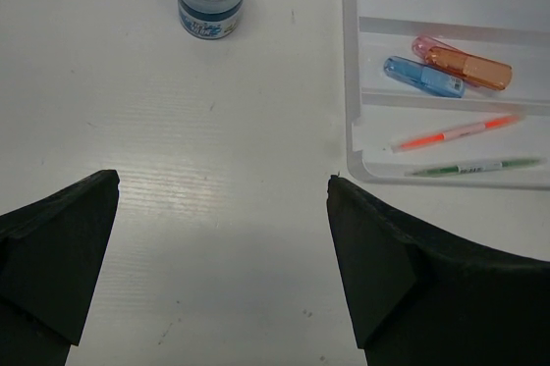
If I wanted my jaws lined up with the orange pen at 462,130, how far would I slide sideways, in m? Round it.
0.24 meters to the right.

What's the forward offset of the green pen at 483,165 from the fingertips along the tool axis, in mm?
Around 147 millimeters.

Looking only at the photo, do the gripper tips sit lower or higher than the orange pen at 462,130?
Lower.

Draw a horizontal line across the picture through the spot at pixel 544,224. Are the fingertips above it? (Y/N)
Y.

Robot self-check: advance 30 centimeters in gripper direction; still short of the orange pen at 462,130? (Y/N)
N.

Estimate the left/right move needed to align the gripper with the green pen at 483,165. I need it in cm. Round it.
26 centimeters to the right.

